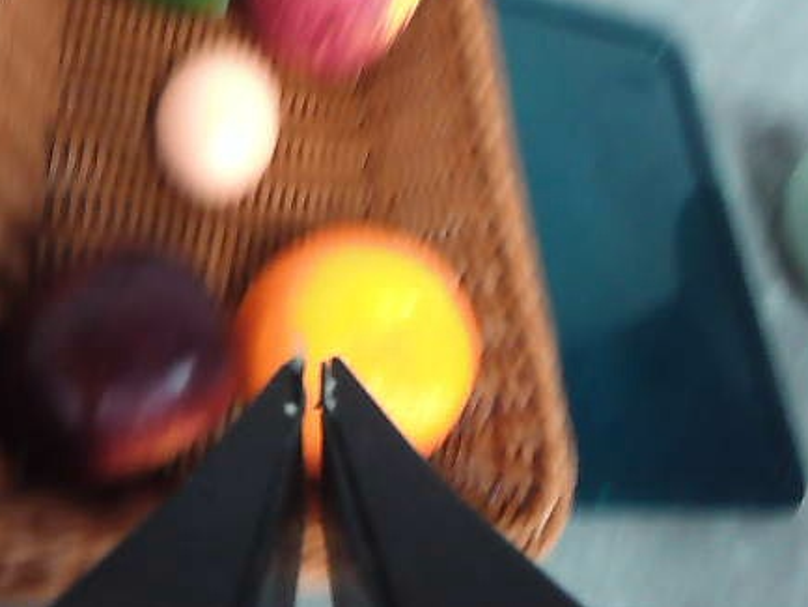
The depth of the basket is 11.4 in.
A straight line from the bright orange round fruit at 364,296 to the basket at 41,174 would be 4.7 in long.
A grasp on the dark purple-red round fruit at 107,378 requires a jaw opening of about 2.5 in.
